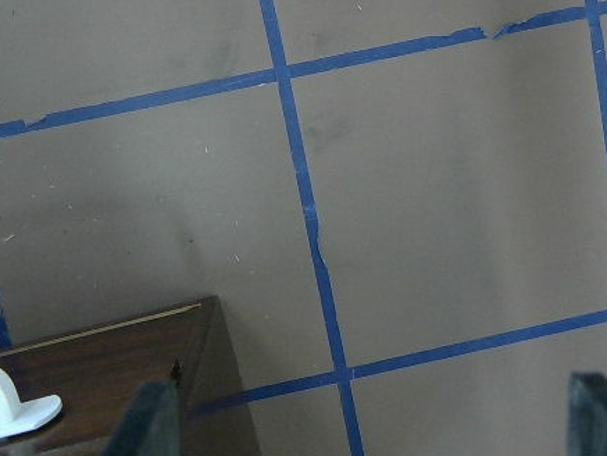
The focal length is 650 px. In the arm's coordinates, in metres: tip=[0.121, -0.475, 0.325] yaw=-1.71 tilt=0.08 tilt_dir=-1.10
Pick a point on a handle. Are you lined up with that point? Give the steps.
Handle: pixel (13, 417)
Going straight down, the gripper lands at: (310, 209)
Error right in the picture: about -0.171 m
Error up in the picture: about -0.092 m
Picture right, in the arm's axes = (cos(yaw), sin(yaw)) = (cos(-1.71), sin(-1.71)) = (-0.139, -0.990)
Picture up, in the arm's axes = (-sin(yaw), cos(yaw)) = (0.990, -0.139)
Move = error right * picture right + error up * picture up = -0.171 * (-0.139, -0.990) + (-0.092) * (0.990, -0.139) = (-0.067, 0.182) m
Target = tip + move = (0.121, -0.475) + (-0.067, 0.182) = (0.054, -0.293) m
Distance to move = sqrt((-0.067)^2 + 0.182^2) = 0.194 m
Lined up (within 0.02 m)? 0.194 >= 0.02, so no
